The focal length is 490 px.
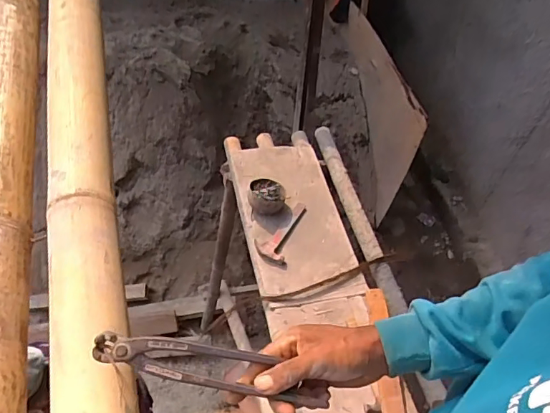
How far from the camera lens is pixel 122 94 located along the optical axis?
2.655m

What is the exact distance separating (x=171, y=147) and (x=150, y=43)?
22.62 inches

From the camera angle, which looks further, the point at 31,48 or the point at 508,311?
the point at 31,48

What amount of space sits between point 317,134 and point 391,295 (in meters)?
0.770

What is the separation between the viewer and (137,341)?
0.441 meters

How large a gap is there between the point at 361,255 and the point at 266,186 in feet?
1.350

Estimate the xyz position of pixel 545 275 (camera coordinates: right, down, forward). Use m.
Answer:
(0.231, 0.059, 0.417)

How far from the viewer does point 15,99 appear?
672mm

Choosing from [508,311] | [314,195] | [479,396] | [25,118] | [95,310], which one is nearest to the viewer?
[479,396]

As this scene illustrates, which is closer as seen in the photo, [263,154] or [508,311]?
[508,311]

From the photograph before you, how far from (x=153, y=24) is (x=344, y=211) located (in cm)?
161.6

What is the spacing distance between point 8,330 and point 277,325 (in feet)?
3.392

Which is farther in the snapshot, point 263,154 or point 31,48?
point 263,154

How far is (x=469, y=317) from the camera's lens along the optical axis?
0.426 metres

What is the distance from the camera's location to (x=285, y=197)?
174.1 cm

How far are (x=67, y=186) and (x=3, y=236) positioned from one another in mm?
91

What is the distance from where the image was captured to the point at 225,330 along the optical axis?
2849 mm

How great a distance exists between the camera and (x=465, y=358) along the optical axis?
16.57 inches

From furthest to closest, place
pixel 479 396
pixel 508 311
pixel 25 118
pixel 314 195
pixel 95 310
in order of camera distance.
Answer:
1. pixel 314 195
2. pixel 25 118
3. pixel 95 310
4. pixel 508 311
5. pixel 479 396

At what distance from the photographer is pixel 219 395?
2635mm

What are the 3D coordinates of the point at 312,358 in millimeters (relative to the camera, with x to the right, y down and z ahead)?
(33, 133, 418)

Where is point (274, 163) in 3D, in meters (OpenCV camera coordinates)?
(-0.002, -0.160, 1.867)

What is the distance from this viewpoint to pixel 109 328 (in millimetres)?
509
